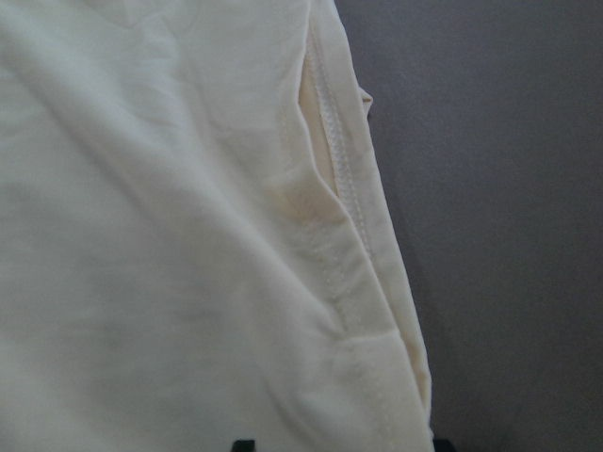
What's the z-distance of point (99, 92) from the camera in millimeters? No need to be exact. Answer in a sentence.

The z-distance from the camera to point (99, 92) is 212mm.

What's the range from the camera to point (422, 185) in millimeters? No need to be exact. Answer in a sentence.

Measured from the camera, point (422, 185) is 187mm away.

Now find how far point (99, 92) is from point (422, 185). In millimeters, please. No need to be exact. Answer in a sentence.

Point (99, 92) lies at a distance from point (422, 185) of about 160mm.

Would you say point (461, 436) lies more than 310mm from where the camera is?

No

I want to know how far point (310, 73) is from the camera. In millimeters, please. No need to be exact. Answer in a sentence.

The z-distance from the camera to point (310, 73) is 211mm.

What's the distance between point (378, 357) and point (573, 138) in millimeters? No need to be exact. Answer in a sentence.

Point (573, 138) lies at a distance from point (378, 357) of about 127mm.

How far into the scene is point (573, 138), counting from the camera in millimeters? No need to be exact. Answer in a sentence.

The picture puts point (573, 138) at a depth of 187mm.

